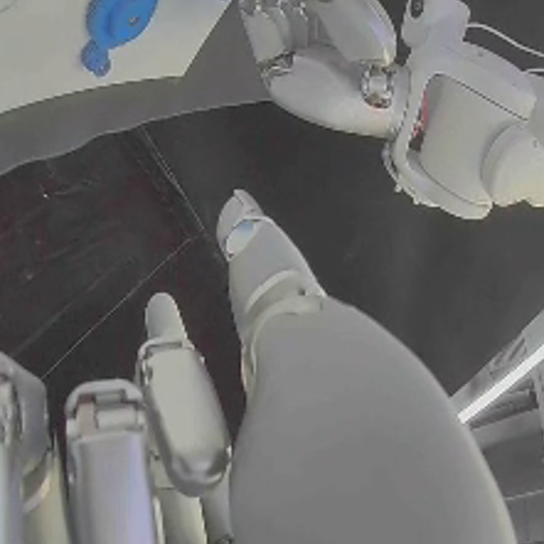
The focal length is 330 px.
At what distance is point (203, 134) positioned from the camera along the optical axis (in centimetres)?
92.6

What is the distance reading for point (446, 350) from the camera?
111.7 centimetres

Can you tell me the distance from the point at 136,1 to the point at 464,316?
1199 millimetres

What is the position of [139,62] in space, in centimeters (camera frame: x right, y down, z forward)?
(-13.5, -18.0, 31.4)

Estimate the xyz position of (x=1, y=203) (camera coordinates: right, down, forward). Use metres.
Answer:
(-0.611, -0.155, 0.611)

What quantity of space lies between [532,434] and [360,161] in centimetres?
271.1

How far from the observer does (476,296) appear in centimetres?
105.6

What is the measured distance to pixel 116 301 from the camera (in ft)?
2.526

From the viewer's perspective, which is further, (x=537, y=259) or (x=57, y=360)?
(x=537, y=259)

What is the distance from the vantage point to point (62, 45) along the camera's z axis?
0.698ft

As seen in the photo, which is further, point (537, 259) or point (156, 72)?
point (537, 259)

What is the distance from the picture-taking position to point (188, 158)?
94.4 centimetres

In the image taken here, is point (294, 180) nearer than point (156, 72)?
No

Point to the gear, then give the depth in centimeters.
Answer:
(124, 3), 21.1 centimeters

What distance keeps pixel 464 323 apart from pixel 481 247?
0.232 m

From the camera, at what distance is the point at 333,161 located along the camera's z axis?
949 mm

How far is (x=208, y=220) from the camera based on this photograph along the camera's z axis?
99.9 cm

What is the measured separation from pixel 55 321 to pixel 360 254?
0.872 metres
